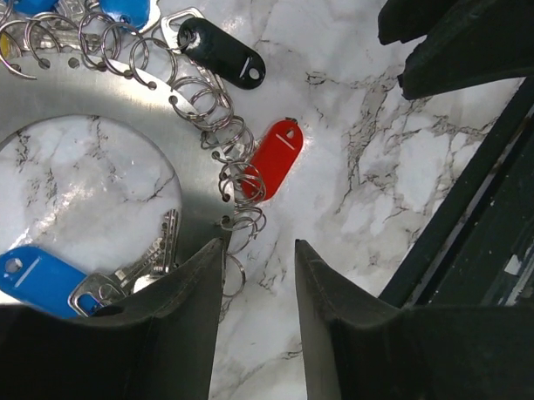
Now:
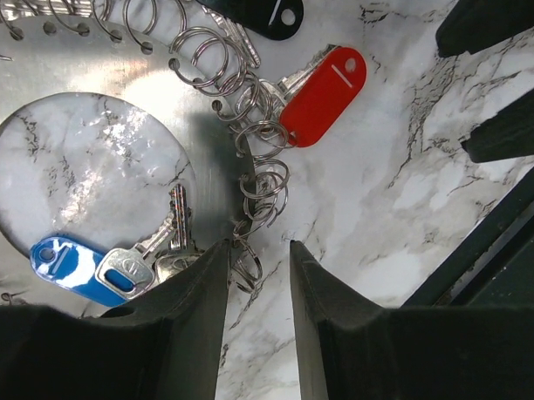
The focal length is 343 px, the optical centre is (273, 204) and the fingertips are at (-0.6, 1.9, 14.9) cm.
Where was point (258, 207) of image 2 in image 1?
[237, 219]
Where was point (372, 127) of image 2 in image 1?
[320, 162]
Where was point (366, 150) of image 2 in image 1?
[316, 180]
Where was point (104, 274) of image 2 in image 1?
[77, 299]
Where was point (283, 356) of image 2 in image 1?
[247, 389]
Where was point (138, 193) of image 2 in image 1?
[116, 208]
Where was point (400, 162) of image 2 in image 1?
[344, 192]
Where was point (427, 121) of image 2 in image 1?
[361, 160]
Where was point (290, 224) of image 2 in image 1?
[255, 244]
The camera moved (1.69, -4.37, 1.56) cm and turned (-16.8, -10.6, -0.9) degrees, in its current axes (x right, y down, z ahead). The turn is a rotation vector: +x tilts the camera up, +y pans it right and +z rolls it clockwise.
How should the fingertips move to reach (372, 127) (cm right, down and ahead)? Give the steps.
Same point in image 1: (320, 162)
Lens distortion: small
With the camera's turn undone = (320, 162) rotated by (16.8, 10.6, 0.9) degrees = (396, 49)
Shift in y = 49 − 127 = -78 px
Pixels from centre = 49 − 204 = -155 px
Depth = (focal length × move down − pixels from centre × move ahead) ÷ shift = (343 × (-4.37) − (-155) × 1.56) ÷ (-78) = (-1498.91 − (-241.8)) ÷ (-78) = -1257.11 ÷ (-78) = 16.1 cm
Right of the camera = (x − centre x) × depth ÷ focal length = (372 − 273) × 16.1 ÷ 343 = 4.6 cm
Down from the camera = (y − centre y) × depth ÷ focal length = (127 − 204) × 16.1 ÷ 343 = -3.6 cm
From the fingertips = (right, down, depth) − fingertips = (4.6, -3.6, 16.1) − (-0.6, 1.9, 14.9) = (5.2, -5.5, 1.2) cm
Between the fingers? no
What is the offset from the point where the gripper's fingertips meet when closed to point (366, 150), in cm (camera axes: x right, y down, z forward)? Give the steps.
Same point in image 1: (316, 180)
Lens distortion: small
With the camera's turn undone = (316, 180) rotated by (16.8, 10.6, 0.9) degrees = (390, 71)
Shift in y = 71 − 150 = -79 px
Pixels from centre = 71 − 204 = -133 px
Depth = (focal length × move down − pixels from centre × move ahead) ÷ shift = (343 × (-4.37) − (-133) × 1.56) ÷ (-79) = (-1498.91 − (-207.48)) ÷ (-79) = -1291.43 ÷ (-79) = 16.3 cm
Right of the camera = (x − centre x) × depth ÷ focal length = (366 − 273) × 16.3 ÷ 343 = 4.4 cm
Down from the camera = (y − centre y) × depth ÷ focal length = (150 − 204) × 16.3 ÷ 343 = -2.6 cm
From the fingertips = (right, down, depth) − fingertips = (4.4, -2.6, 16.3) − (-0.6, 1.9, 14.9) = (5.0, -4.5, 1.4) cm
Between the fingers? no
